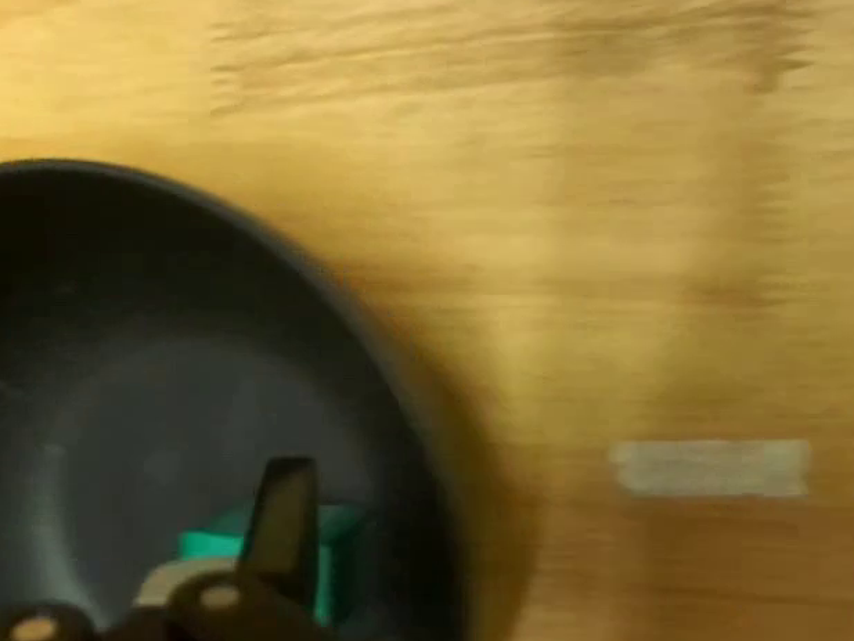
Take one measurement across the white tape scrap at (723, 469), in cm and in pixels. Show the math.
Physical span ≈ 4.1 cm
Edges: (616, 469), (807, 469)
Span in the image = 807 − 616 = 191 px
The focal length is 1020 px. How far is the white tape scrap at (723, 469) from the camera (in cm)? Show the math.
Distance from the camera = focal length × physical span / span in the image = 1020 × 4.1 / 191 = 21.9 cm
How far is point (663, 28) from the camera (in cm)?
21.3
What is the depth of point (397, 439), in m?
0.238
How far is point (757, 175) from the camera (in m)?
0.213
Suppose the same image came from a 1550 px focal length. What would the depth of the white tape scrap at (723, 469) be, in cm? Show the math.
Distance from the camera = focal length × physical span / span in the image = 1550 × 4.1 / 191 = 33.3 cm
